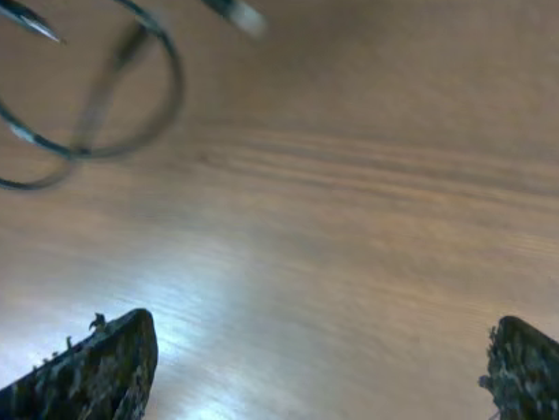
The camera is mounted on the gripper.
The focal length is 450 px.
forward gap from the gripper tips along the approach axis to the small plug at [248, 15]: 33.2 cm
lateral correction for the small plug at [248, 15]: left
